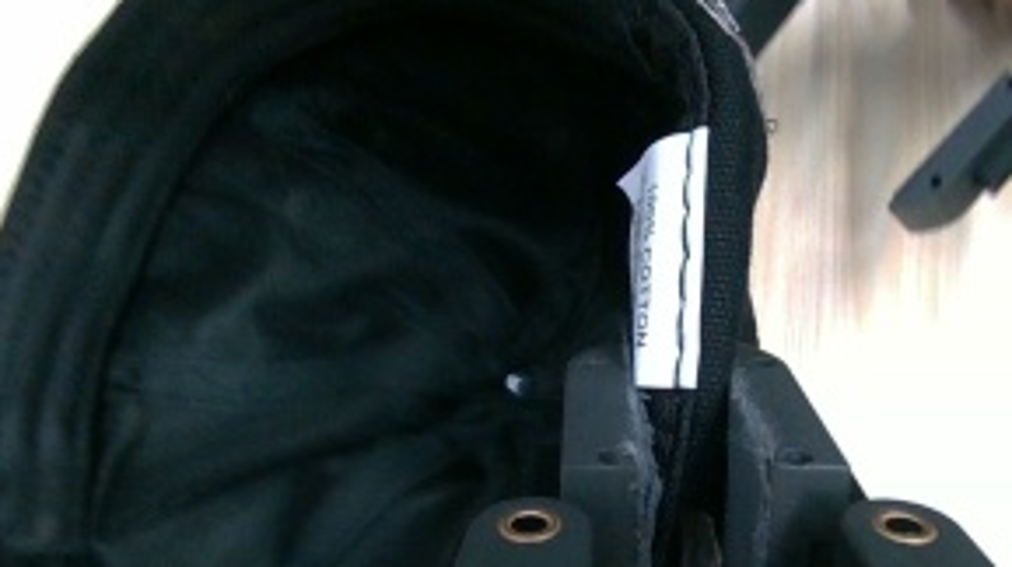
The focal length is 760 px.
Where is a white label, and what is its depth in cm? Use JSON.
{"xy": [660, 187], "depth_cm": 9.5}
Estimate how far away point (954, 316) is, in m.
0.229
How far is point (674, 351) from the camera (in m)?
0.094
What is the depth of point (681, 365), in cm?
9.4
